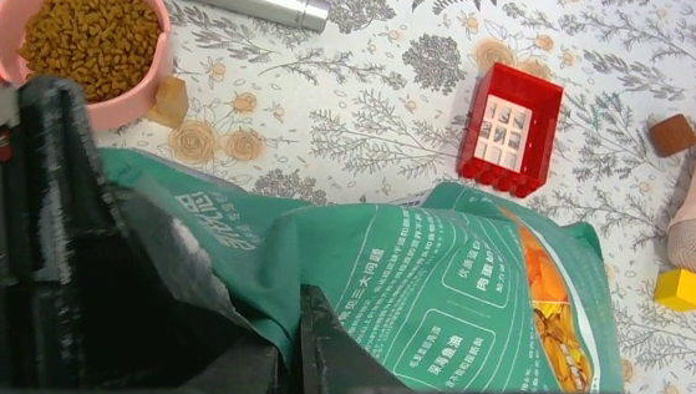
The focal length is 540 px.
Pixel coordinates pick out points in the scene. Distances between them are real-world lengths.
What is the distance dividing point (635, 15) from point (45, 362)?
0.63 m

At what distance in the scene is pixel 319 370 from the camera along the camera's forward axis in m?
0.09

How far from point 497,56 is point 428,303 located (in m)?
0.40

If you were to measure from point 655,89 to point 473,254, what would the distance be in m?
0.46

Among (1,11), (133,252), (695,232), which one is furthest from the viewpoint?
(695,232)

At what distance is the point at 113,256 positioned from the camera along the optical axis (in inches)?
5.38

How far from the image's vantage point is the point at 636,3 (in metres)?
0.59

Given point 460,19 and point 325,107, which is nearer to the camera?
point 325,107

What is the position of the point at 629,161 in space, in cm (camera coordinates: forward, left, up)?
(51.5, -25.5, 3.1)

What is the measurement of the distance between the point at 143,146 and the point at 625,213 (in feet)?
1.37

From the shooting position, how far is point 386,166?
1.511 feet

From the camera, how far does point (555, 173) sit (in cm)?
49.3

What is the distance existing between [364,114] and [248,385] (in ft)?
1.34

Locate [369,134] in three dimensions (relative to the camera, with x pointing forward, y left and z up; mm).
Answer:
(468, -17, 53)

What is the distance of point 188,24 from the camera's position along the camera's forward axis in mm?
468

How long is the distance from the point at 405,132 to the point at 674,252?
246 millimetres

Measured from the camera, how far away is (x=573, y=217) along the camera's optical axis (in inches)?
18.97

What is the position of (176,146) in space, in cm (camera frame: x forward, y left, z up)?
(42.6, 13.9, 4.0)

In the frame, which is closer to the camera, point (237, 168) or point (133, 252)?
point (133, 252)

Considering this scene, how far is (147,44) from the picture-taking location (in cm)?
40.2

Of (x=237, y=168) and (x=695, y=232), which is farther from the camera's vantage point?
(x=695, y=232)

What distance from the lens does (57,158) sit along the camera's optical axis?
0.12m

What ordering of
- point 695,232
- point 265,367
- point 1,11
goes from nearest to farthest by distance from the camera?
1. point 265,367
2. point 1,11
3. point 695,232
